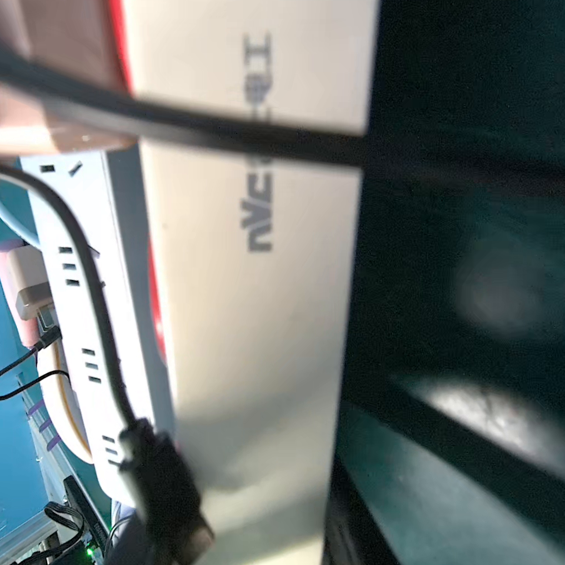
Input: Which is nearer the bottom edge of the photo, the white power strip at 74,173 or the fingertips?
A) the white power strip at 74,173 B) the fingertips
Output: B) the fingertips
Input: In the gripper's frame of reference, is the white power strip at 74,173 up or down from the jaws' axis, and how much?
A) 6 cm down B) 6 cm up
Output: B) 6 cm up
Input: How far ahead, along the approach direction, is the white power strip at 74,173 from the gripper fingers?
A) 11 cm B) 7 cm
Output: B) 7 cm
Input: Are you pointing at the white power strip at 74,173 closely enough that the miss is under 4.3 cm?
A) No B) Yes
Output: A) No
